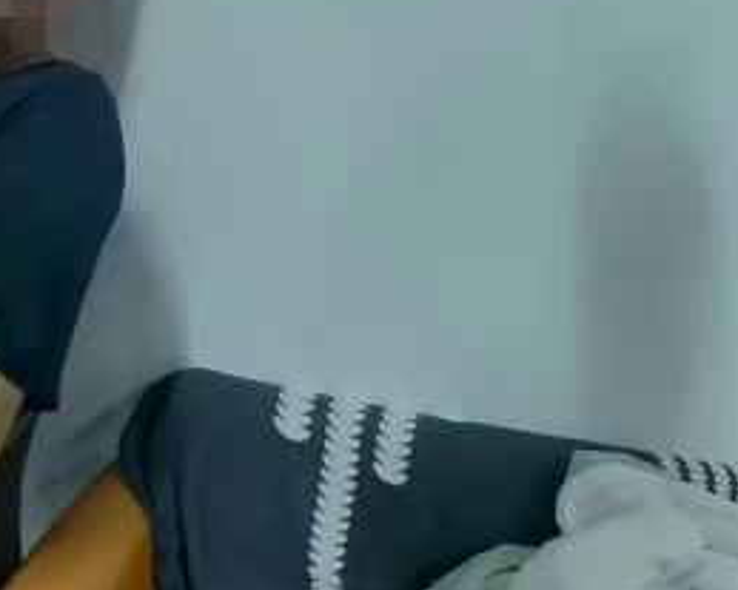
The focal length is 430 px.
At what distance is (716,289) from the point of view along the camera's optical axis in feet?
1.71

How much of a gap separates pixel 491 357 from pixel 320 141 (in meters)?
0.35

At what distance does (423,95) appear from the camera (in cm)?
53.2

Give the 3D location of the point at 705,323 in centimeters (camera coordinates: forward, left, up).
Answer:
(53.2, -51.1, -2.7)

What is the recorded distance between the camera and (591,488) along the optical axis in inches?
18.59

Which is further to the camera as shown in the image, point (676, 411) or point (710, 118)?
point (676, 411)

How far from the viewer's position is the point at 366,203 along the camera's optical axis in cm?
56.0

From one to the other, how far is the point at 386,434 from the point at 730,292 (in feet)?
1.89

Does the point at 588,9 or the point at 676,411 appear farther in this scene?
the point at 676,411

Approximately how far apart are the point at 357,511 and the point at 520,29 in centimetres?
63.7

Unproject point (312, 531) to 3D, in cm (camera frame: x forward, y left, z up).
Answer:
(52.7, 9.1, -28.5)

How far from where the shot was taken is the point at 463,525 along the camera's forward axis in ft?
1.70

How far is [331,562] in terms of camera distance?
52.0 cm

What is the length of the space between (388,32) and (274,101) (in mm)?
153

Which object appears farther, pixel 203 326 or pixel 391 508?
pixel 203 326

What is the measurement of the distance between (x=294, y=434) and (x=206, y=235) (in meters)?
0.26

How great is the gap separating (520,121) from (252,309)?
1.327 ft

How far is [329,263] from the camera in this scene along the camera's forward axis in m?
0.57

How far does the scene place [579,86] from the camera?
50.7cm

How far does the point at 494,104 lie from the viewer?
1.720 ft

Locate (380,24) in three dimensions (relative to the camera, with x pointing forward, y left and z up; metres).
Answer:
(0.525, 0.011, 0.324)
